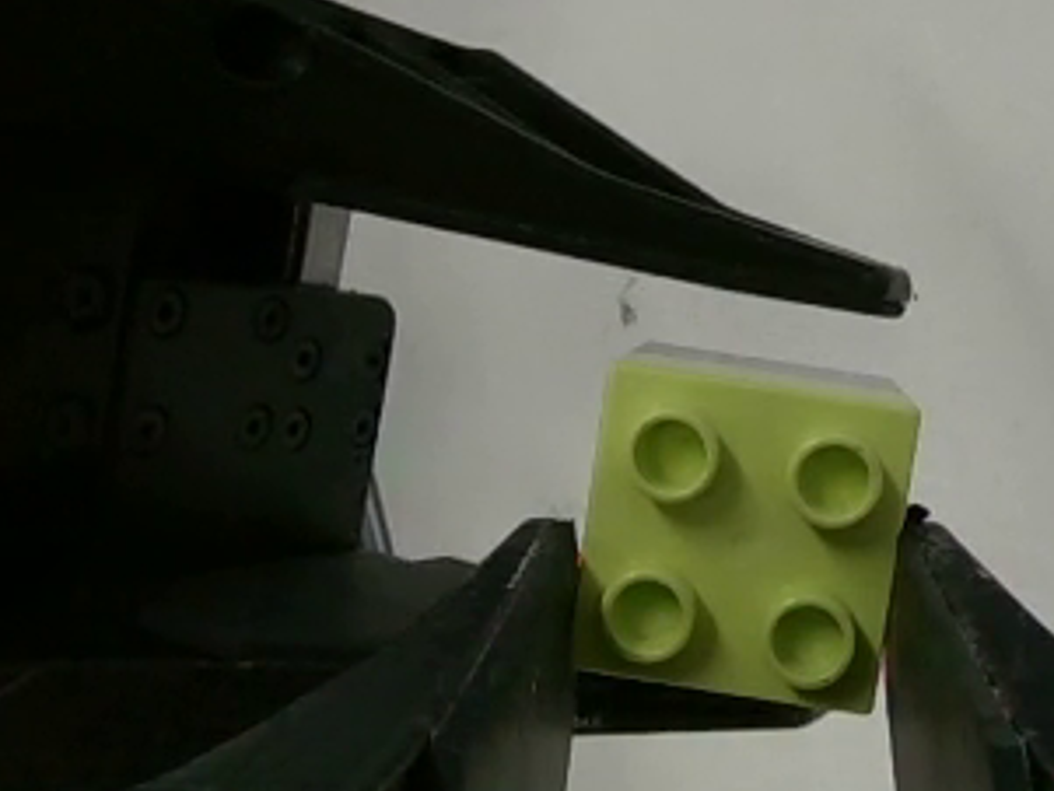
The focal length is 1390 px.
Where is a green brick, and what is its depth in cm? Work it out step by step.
Position in the image: (747, 509)
Edge pixels: (718, 692), (769, 367)
Apparent size = √((769 − 718)² + (692 − 367)²) = 329 px
True size ≈ 3.3 cm
Distance = focal length × true size ÷ apparent size = 1390 × 3.3 ÷ 329 = 13.9 cm
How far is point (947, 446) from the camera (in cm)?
38.9
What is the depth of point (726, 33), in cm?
48.3
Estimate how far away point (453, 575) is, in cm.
18.8
